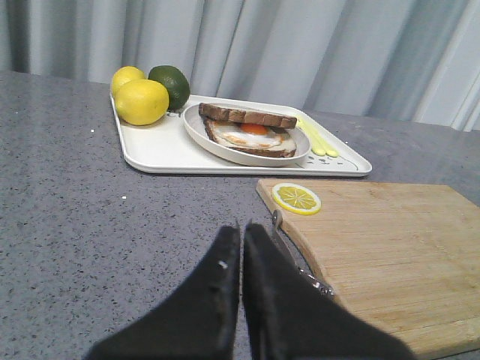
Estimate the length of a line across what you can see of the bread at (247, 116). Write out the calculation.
True size ≈ 15.2 cm
Endpoints: (199, 110), (295, 122)
Apparent size = √((295 − 199)² + (122 − 110)²) = 97 px
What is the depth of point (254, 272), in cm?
9.4
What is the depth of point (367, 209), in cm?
44.4
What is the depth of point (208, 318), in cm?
6.8
